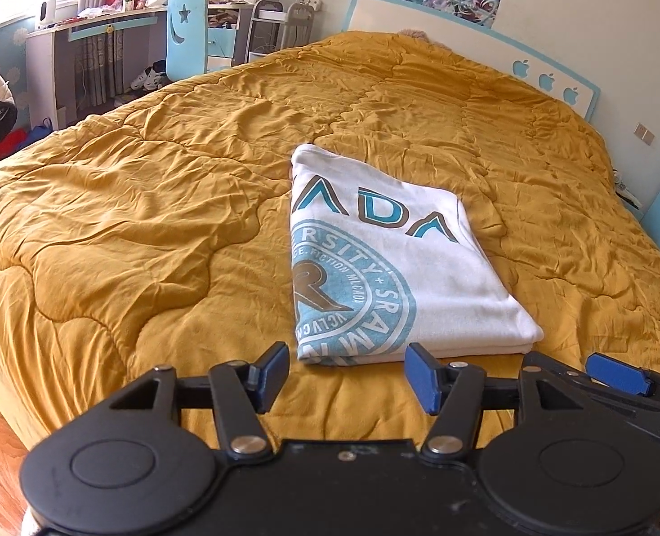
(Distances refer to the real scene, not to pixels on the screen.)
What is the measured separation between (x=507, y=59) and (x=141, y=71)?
8.545 ft

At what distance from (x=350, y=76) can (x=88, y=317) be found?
4.056 feet

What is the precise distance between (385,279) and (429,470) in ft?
0.875

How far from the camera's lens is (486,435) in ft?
0.684

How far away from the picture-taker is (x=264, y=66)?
2.968 ft

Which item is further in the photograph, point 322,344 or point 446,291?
point 446,291

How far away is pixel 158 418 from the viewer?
0.065m

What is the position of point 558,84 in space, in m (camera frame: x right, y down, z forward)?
(1.279, -1.054, 1.384)

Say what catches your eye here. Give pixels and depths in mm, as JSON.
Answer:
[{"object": "yellow bed", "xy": [137, 207], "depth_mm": 339}]

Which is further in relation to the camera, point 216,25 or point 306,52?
point 216,25

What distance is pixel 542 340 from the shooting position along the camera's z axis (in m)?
0.324

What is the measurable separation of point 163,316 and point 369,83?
46.56 inches

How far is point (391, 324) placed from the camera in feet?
0.874

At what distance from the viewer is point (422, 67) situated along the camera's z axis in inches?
50.81

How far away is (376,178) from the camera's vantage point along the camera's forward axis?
19.17 inches

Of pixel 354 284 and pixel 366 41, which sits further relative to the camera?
pixel 366 41

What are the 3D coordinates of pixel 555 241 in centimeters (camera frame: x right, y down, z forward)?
(41.1, -4.9, 51.9)

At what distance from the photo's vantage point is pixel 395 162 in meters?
0.578
